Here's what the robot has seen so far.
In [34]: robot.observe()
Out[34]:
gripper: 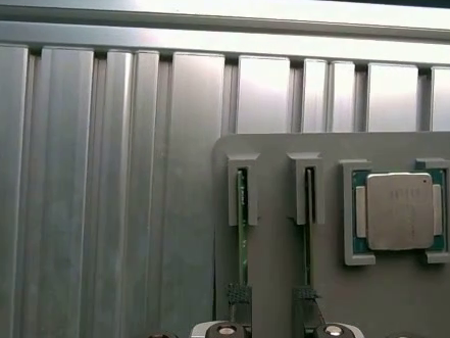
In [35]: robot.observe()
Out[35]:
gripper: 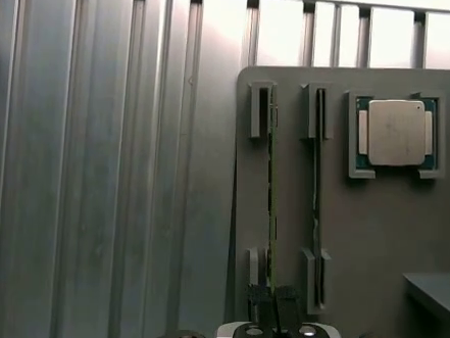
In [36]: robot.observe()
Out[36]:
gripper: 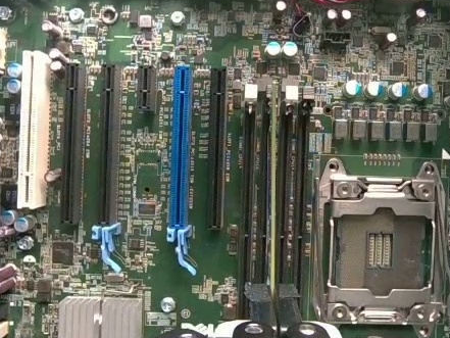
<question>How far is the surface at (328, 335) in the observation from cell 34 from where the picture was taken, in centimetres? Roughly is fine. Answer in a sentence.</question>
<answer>Its depth is about 11 centimeters.</answer>
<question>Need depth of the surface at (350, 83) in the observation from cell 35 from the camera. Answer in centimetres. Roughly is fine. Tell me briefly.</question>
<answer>Around 27 centimeters.</answer>
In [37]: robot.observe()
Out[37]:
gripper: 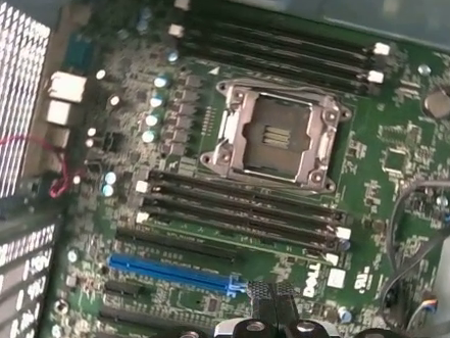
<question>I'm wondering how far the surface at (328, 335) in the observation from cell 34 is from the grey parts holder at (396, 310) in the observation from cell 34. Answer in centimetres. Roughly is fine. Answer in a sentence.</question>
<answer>It comes to 16 centimeters.</answer>
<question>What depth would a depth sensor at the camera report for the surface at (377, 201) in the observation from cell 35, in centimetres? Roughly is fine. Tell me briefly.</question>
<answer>27 centimeters, roughly.</answer>
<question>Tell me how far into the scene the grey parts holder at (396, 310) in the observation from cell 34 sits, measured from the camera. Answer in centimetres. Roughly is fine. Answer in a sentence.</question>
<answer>It's about 24 centimeters away.</answer>
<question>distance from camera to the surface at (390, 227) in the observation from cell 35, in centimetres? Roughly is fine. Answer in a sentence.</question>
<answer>That's 27 centimeters.</answer>
